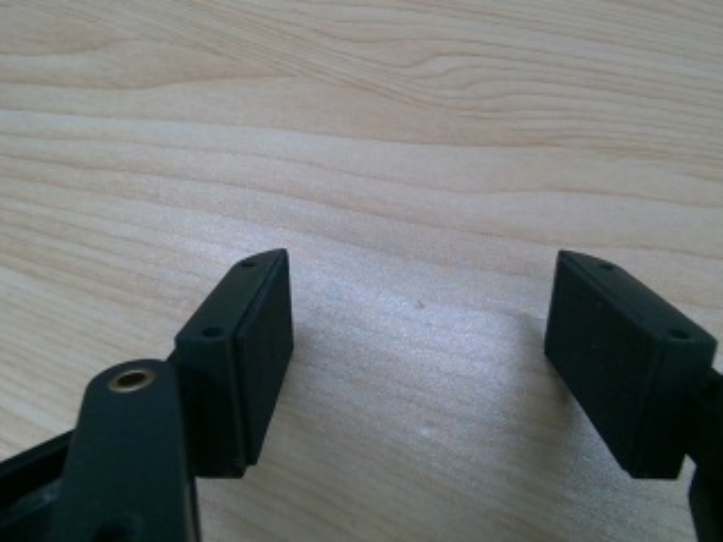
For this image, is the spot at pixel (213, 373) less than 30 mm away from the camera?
Nope.

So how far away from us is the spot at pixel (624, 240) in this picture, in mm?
I'd estimate 117 mm.

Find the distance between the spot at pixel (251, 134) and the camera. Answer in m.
Roughly 0.137 m from the viewpoint.

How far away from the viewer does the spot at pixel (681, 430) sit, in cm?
Around 6.5 cm.

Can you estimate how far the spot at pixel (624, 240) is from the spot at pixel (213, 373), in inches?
Estimated: 4.0 in.

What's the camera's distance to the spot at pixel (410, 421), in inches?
Depth: 3.8 in.

